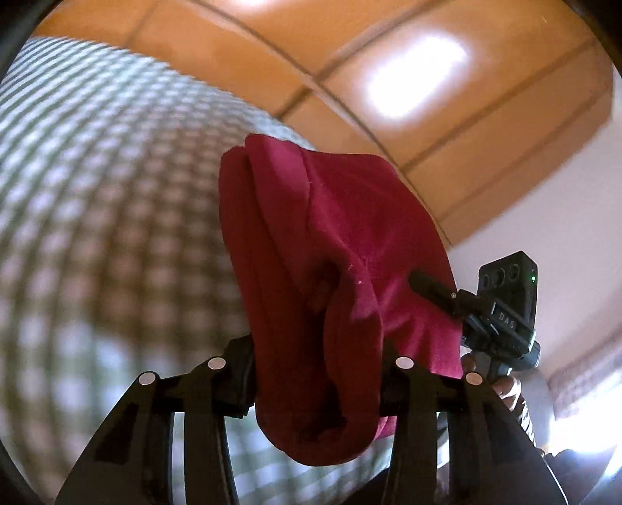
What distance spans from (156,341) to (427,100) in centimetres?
68.7

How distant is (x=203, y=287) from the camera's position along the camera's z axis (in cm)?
13.7

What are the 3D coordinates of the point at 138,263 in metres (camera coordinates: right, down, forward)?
(-0.099, 0.001, 0.111)

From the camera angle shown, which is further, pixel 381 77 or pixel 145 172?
pixel 381 77

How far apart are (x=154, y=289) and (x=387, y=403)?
0.124 m

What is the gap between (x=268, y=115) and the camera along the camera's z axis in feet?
1.326

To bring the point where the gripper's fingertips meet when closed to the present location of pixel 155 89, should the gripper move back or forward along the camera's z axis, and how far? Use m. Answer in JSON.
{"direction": "forward", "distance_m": 0.080}

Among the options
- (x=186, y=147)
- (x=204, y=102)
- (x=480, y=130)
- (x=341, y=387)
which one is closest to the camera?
(x=341, y=387)

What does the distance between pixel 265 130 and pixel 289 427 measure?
1.378 feet

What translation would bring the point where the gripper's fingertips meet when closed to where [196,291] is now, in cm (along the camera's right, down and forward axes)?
(-6.9, -1.6, 0.0)

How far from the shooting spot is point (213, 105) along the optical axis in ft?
0.960

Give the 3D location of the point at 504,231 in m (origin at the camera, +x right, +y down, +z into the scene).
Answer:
(1.086, -0.168, 1.023)

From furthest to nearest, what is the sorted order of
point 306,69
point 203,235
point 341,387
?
point 306,69 > point 203,235 > point 341,387

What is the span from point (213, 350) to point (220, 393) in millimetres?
59

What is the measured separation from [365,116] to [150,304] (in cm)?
57.6

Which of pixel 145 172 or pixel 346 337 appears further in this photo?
pixel 145 172

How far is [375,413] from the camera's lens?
66 mm

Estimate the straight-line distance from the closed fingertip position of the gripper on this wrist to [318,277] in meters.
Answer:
0.042

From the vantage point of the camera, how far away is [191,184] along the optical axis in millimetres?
178

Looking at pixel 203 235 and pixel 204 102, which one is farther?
pixel 204 102

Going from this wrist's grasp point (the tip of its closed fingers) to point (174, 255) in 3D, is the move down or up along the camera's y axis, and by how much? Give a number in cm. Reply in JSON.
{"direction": "up", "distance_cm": 3.8}

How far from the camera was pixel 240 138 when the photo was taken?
302 millimetres

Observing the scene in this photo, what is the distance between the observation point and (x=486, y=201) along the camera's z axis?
0.842m

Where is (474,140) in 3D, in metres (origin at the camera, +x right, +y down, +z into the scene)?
(0.521, -0.389, 0.568)

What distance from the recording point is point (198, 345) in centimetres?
11.3

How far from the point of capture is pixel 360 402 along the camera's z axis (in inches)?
2.72

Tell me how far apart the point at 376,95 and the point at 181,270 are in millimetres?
551
